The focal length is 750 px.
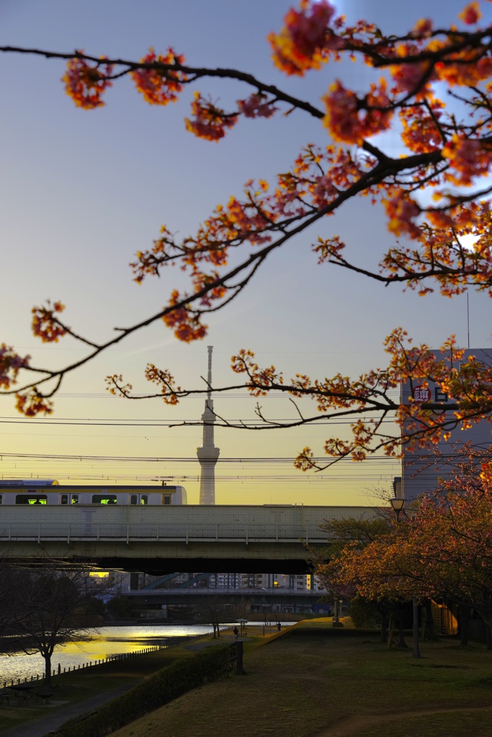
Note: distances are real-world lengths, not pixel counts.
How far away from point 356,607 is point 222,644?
27.0m

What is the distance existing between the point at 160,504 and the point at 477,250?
41.7 metres

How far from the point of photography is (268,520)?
4588 centimetres

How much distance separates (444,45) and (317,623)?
2977 inches

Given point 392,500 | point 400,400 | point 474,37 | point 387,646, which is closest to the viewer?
point 474,37

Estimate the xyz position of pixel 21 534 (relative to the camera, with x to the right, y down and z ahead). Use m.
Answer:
(-13.71, 10.13, 45.81)

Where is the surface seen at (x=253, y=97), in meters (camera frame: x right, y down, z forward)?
(0.07, -2.37, 6.55)

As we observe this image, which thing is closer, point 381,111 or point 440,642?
point 381,111

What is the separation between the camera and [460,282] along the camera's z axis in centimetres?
1178

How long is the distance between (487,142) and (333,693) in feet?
56.1

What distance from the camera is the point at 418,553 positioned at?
870 inches

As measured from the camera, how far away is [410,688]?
19.7 m

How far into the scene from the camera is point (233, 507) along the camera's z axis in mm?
46250

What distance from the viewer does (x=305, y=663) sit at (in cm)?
2767

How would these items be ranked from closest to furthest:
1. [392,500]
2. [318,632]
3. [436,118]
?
[436,118] → [392,500] → [318,632]

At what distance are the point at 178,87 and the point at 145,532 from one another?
136 feet

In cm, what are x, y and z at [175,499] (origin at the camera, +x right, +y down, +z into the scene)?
(-496, 919, 5278)

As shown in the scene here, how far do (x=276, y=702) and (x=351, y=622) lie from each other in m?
47.6

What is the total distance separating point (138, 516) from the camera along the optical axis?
46125 mm

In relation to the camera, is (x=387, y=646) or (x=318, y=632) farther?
(x=318, y=632)

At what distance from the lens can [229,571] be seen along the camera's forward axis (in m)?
57.1

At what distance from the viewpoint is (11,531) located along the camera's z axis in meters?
45.6

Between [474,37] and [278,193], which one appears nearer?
[474,37]
